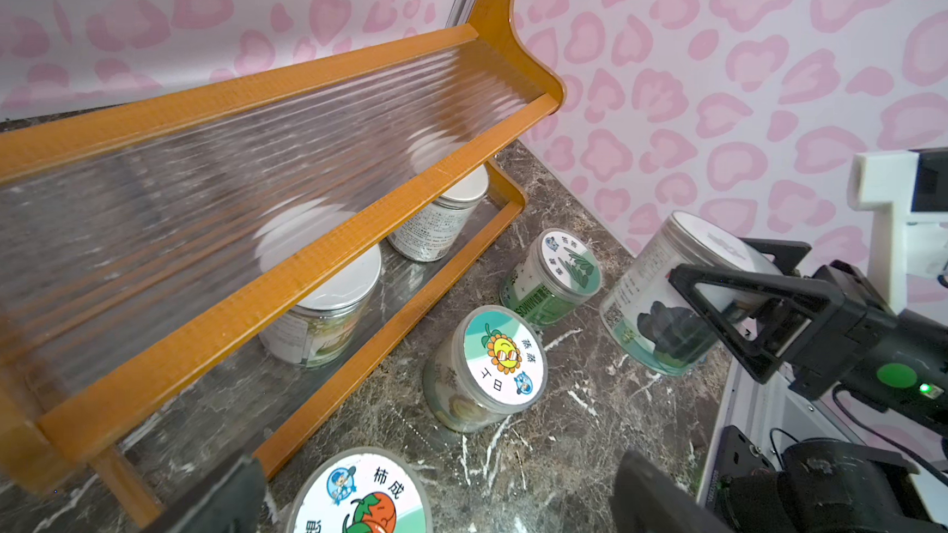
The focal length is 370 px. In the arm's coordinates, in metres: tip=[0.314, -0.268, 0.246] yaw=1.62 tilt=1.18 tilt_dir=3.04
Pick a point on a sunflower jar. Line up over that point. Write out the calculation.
Sunflower jar: pixel (485, 370)
Spot straight below the gripper: (344, 528)
Gap right in the image ≈ 0.095 m
Gap up in the image ≈ 0.099 m
Image right, in the arm's axes = (cos(yaw), sin(yaw)) = (cos(1.62), sin(1.62)) = (-0.049, 0.999)
Image up, in the arm's axes = (-sin(yaw), cos(yaw)) = (-0.999, -0.049)
Move = gap right × image right + gap up × image up = 0.095 × (-0.049, 0.999) + 0.099 × (-0.999, -0.049) = (-0.104, 0.090) m
New position = tip + move = (0.314, -0.268) + (-0.104, 0.090) = (0.210, -0.178) m
Distance to move = √((-0.104)² + 0.090²) = 0.138 m
Lined up to begin with (within 0.02 m)? 0.138 ≥ 0.02, so no
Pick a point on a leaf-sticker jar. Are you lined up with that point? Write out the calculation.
Leaf-sticker jar: pixel (557, 277)
Spot straight below the gripper: (344, 528)
Gap right in the image ≈ 0.186 m
Gap up in the image ≈ 0.204 m
Image right, in the arm's axes = (cos(yaw), sin(yaw)) = (cos(1.62), sin(1.62)) = (-0.049, 0.999)
Image up, in the arm's axes = (-sin(yaw), cos(yaw)) = (-0.999, -0.049)
Move = gap right × image right + gap up × image up = 0.186 × (-0.049, 0.999) + 0.204 × (-0.999, -0.049) = (-0.213, 0.176) m
New position = tip + move = (0.314, -0.268) + (-0.213, 0.176) = (0.101, -0.092) m
Distance to move = √((-0.213)² + 0.176²) = 0.276 m
Lined up (within 0.02 m)? 0.276 ≥ 0.02, so no
